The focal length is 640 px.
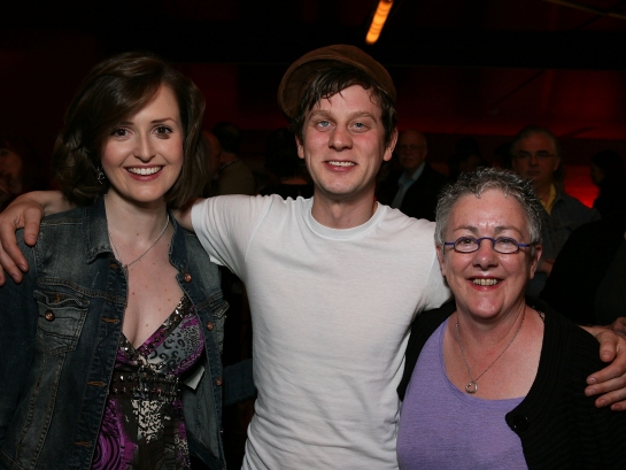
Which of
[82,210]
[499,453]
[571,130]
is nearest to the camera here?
[499,453]

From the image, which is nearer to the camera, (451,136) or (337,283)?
(337,283)

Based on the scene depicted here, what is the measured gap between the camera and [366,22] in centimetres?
692

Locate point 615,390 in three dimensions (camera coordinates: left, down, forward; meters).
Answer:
(-0.80, 0.41, 1.69)

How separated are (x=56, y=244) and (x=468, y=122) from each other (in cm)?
993

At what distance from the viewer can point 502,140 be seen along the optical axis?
38.0ft

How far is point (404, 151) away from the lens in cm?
565

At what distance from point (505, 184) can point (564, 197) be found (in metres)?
2.57

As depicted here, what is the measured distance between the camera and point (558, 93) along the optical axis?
910 cm

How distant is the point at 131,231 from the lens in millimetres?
2068

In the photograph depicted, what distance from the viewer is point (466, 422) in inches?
70.3

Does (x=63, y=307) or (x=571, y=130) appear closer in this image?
(x=63, y=307)

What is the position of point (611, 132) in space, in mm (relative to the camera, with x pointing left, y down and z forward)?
(-5134, -1757, 11013)

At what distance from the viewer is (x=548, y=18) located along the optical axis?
23.2 ft

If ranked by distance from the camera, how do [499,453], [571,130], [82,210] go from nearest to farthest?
1. [499,453]
2. [82,210]
3. [571,130]

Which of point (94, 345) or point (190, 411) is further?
point (190, 411)

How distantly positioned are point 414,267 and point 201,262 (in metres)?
0.73

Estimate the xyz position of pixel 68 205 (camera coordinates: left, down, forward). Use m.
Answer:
(0.81, -0.10, 2.11)

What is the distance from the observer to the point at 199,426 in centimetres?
216

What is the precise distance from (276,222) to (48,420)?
0.88m

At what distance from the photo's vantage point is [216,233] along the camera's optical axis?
216 cm

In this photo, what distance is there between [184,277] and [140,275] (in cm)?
14

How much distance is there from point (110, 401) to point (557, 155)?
10.9ft
